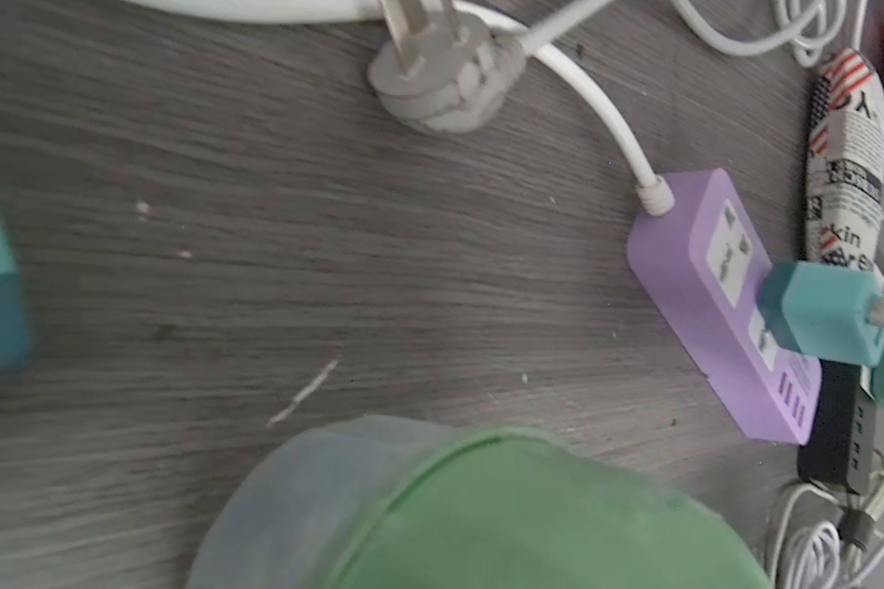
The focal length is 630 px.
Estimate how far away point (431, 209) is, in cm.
19.2
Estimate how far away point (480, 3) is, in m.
0.21
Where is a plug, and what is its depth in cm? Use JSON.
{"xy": [445, 72], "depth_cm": 16.1}
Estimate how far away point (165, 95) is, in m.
0.14
